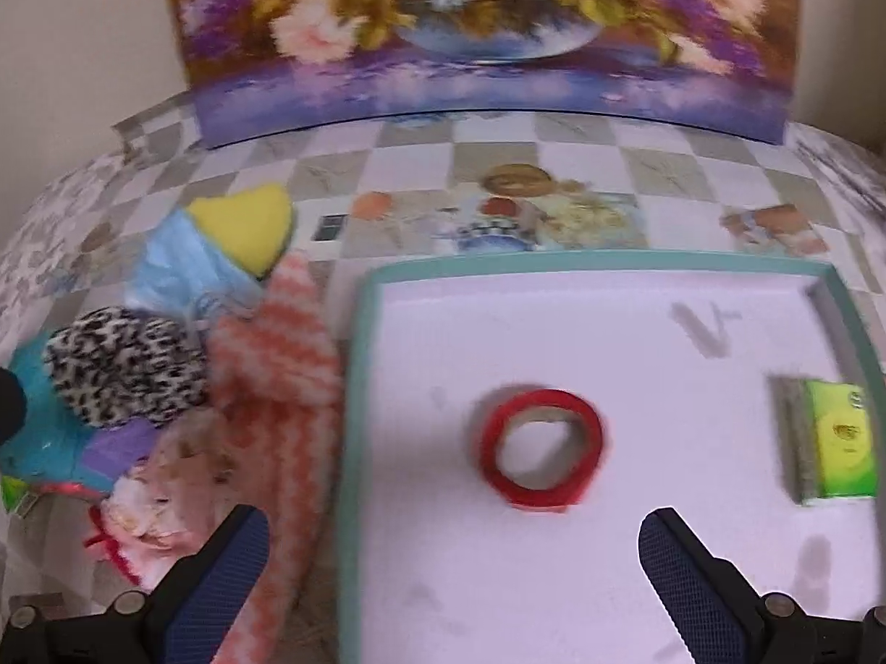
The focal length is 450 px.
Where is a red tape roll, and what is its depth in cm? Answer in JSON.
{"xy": [564, 493], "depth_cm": 17.6}
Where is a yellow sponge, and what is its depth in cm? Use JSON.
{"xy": [251, 222], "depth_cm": 25.9}
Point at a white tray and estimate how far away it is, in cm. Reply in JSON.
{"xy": [500, 633], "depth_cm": 16.6}
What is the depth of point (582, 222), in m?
0.265
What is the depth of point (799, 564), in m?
0.156
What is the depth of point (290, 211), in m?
0.285
